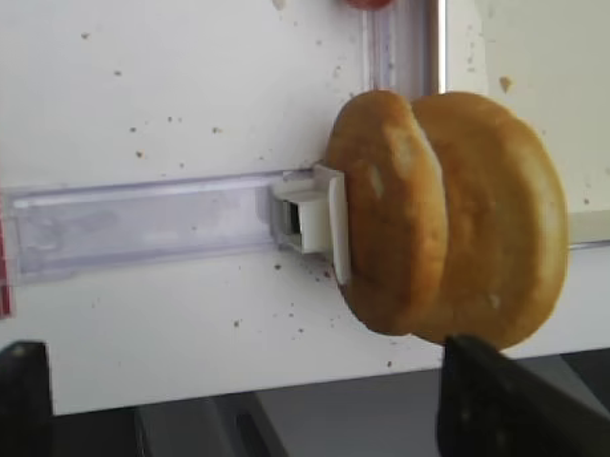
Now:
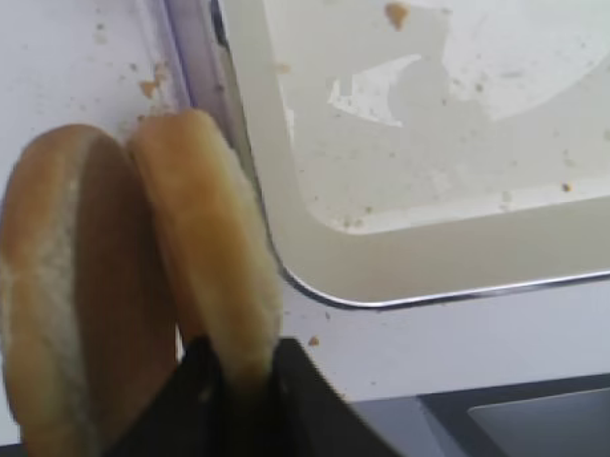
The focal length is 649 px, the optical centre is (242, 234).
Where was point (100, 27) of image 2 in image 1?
[339, 66]
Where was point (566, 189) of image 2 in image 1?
[586, 202]
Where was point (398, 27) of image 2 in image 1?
[505, 91]
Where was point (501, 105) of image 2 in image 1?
[555, 144]
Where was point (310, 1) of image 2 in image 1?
[461, 68]
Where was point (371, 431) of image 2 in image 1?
on the gripper
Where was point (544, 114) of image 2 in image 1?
[576, 153]
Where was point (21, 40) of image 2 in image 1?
[290, 67]
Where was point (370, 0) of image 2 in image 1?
[492, 73]
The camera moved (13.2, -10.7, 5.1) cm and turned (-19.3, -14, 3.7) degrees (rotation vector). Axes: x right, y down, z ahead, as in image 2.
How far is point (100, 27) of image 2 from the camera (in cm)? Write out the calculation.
Match in image 1: (339, 66)
Lens distortion: small
Corrected for the turn = (339, 66) rotated by (19.3, 14, -3.7) degrees = (523, -241)
Parallax in x = 523 - 100 = 423 px
Pixels from centre = 523 - 242 = 281 px
Depth = (focal length * move right - pixels from centre * move ahead) / parallax = (649 * 13.2 - 281 * 5.1) / 423 = (8566.8 - 1433.1) / 423 = 7133.7 / 423 = 16.9 cm
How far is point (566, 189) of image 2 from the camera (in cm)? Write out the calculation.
Match in image 1: (586, 202)
Lens distortion: small
Corrected for the turn = (586, 202) rotated by (19.3, 14, -3.7) degrees = (863, -98)
Parallax in x = 863 - 566 = 297 px
Pixels from centre = 863 - 242 = 621 px
Depth = (focal length * move right - pixels from centre * move ahead) / parallax = (649 * 13.2 - 621 * 5.1) / 297 = (8566.8 - 3167.1) / 297 = 5399.7 / 297 = 18.2 cm
